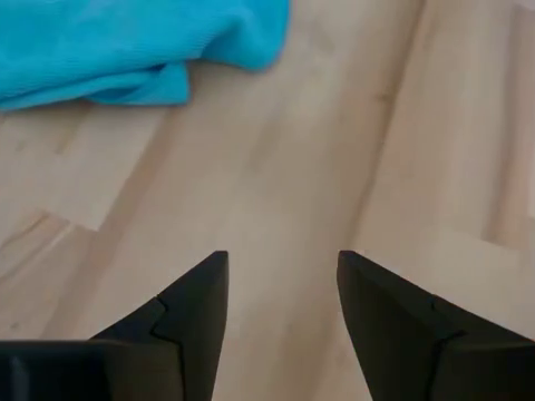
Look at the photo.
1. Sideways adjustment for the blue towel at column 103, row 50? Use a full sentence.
Compared with the fingertips, the blue towel sits off to the side by 10.3 centimetres left.
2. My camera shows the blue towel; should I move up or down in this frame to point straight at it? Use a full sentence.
As shown by the wrist cam, the gripper reaches the blue towel in aim by moving up.
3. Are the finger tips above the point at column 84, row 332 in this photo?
Yes.
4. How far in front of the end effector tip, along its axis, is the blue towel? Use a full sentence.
Along where the gripper points, the separation between its tips and the blue towel is 14.0 centimetres.
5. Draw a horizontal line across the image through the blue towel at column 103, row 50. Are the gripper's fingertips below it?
Yes.
